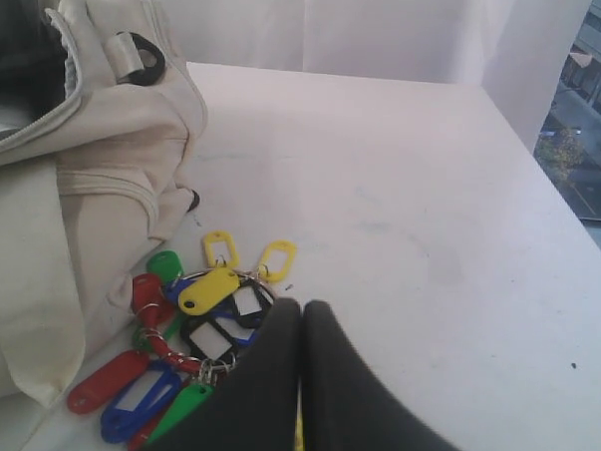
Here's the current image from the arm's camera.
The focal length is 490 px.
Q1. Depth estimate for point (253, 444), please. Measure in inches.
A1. 2.5 in

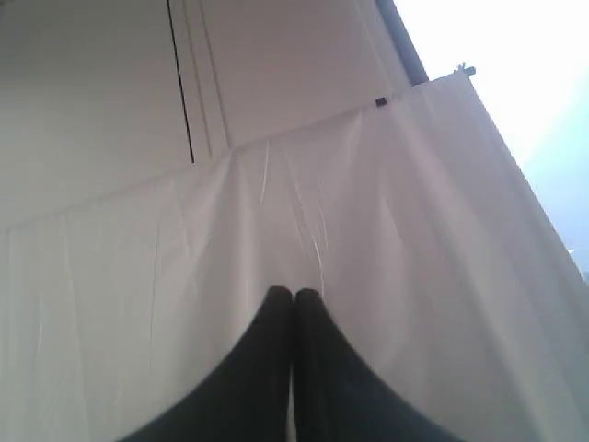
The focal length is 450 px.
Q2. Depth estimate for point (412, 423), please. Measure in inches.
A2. 2.5 in

